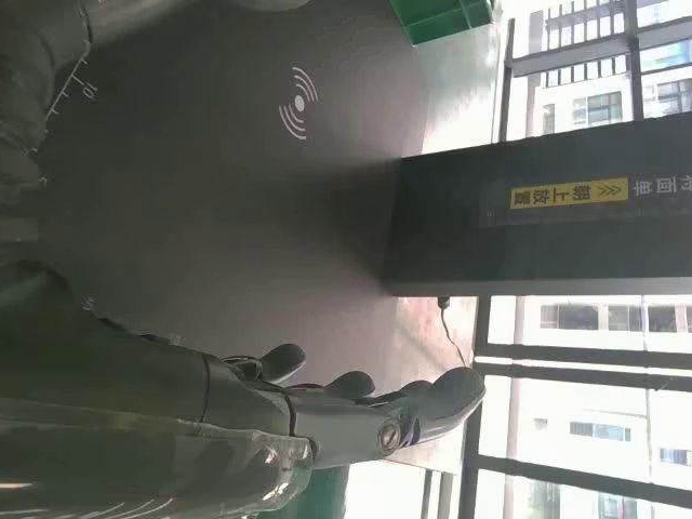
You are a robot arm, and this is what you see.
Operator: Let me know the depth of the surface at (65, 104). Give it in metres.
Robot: 0.195 m
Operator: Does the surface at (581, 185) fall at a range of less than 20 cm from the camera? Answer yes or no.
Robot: No
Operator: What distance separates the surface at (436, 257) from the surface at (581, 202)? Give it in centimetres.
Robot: 12.8 cm
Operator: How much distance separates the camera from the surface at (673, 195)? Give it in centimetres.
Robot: 34.0 cm
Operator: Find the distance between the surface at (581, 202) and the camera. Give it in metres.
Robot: 0.374 m
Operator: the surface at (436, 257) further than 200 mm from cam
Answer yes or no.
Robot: Yes
